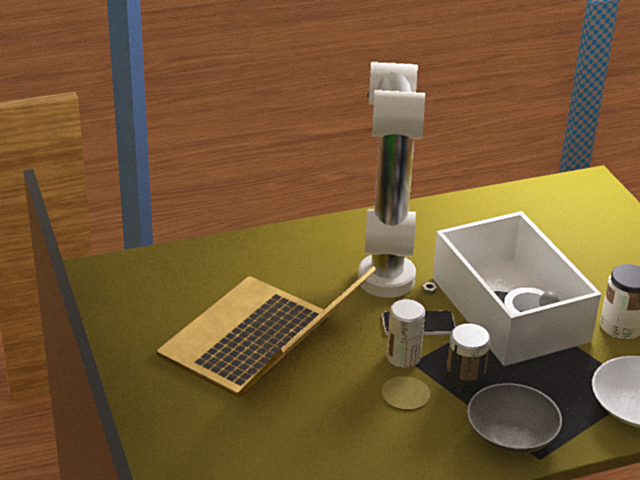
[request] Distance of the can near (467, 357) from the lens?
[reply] I'd estimate 2.41 m.
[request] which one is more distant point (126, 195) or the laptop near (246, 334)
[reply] Point (126, 195) sits farther back.
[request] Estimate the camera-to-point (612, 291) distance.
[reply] That's 2.55 m.
